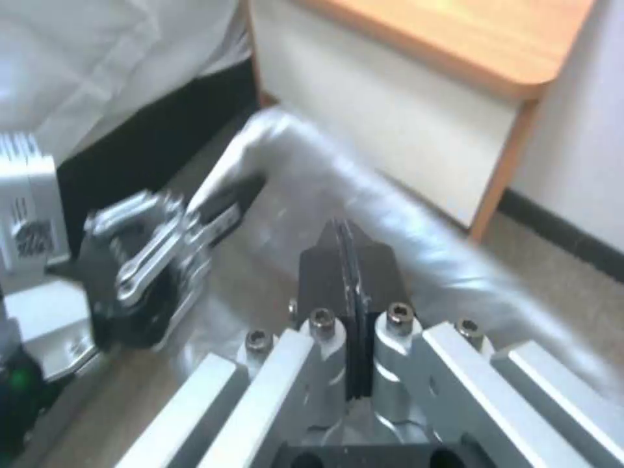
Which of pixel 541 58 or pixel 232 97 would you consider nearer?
pixel 541 58

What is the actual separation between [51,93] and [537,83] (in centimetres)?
48.1

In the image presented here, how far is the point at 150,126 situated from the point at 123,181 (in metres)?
0.085

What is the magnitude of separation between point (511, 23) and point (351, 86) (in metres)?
0.179

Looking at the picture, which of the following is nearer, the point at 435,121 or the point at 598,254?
the point at 435,121

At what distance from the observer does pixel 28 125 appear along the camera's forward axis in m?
0.341

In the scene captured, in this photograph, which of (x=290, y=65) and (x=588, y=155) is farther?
(x=588, y=155)

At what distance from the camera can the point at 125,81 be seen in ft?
1.333

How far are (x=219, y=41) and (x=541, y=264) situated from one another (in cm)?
72.5

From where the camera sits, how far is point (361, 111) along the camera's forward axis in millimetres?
421

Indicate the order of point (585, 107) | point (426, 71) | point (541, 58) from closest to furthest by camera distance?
point (541, 58) → point (426, 71) → point (585, 107)

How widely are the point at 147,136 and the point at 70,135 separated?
0.460 ft

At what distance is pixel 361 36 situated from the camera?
1.177 ft

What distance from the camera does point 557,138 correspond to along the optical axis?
592 mm

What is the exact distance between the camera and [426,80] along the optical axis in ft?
1.093

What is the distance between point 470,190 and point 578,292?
1.535 ft

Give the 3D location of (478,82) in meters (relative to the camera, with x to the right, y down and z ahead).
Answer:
(0.150, -0.102, 0.285)

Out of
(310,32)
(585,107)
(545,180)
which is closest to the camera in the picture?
(310,32)

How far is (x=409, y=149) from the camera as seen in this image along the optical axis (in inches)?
15.68

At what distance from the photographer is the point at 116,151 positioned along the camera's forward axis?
486mm

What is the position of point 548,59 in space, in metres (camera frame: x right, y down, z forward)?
(0.201, -0.111, 0.266)

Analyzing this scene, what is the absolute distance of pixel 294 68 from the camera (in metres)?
0.465

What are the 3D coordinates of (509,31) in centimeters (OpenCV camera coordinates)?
(18.2, -13.9, 28.9)
